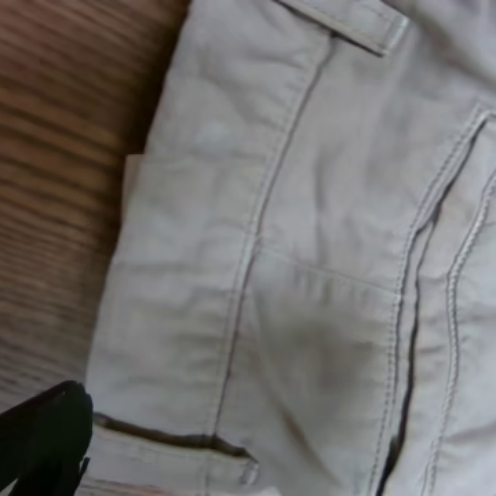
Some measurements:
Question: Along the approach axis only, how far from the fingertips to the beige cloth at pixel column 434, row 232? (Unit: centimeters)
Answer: Roughly 10.0 centimeters ahead of the tips.

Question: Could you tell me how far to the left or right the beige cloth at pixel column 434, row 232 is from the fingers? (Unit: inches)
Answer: For the beige cloth at pixel column 434, row 232: 2.1 inches right.

